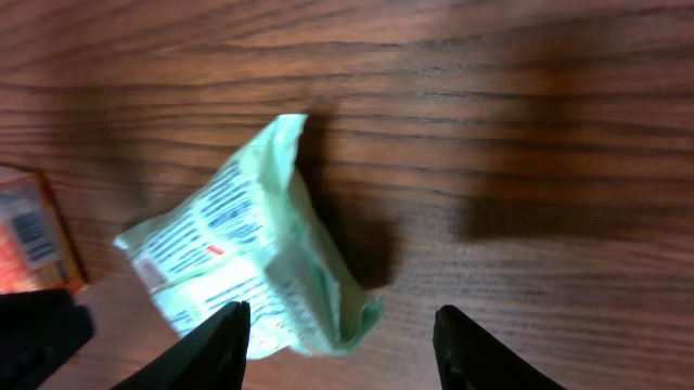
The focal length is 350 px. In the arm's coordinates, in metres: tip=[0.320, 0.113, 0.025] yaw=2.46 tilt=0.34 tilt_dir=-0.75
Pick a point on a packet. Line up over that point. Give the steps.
Packet: at (240, 247)
Where the gripper would land: (376, 254)
Gap right in the image ≈ -0.037 m
Gap up in the image ≈ 0.011 m
Image right, in the arm's axes = (cos(yaw), sin(yaw)) = (cos(2.46), sin(2.46)) = (-0.777, 0.630)
Image up, in the arm's axes = (-sin(yaw), cos(yaw)) = (-0.630, -0.777)
Move = gap right × image right + gap up × image up = -0.037 × (-0.777, 0.630) + 0.011 × (-0.630, -0.777) = (0.022, -0.032) m
Target = tip + move = (0.320, 0.113) + (0.022, -0.032) = (0.342, 0.081) m
Length of the move = √(0.022² + (-0.032)²) = 0.039 m
Already lined up (within 0.02 m)? 0.039 ≥ 0.02, so no
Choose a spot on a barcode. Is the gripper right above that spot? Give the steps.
Barcode: at (29, 228)
Where the gripper would land: (376, 254)
Gap right in the image ≈ -0.177 m
Gap up in the image ≈ -0.016 m (measured parallel to the ground, though from here the point appears above the landing spot)
Image right, in the arm's axes = (cos(yaw), sin(yaw)) = (cos(2.46), sin(2.46)) = (-0.777, 0.630)
Image up, in the arm's axes = (-sin(yaw), cos(yaw)) = (-0.630, -0.777)
Move = gap right × image right + gap up × image up = -0.177 × (-0.777, 0.630) + (-0.016) × (-0.630, -0.777) = (0.148, -0.099) m
Target = tip + move = (0.320, 0.113) + (0.148, -0.099) = (0.468, 0.014) m
Length of the move = √(0.148² + (-0.099)²) = 0.178 m
Lined up (within 0.02 m)? 0.178 ≥ 0.02, so no
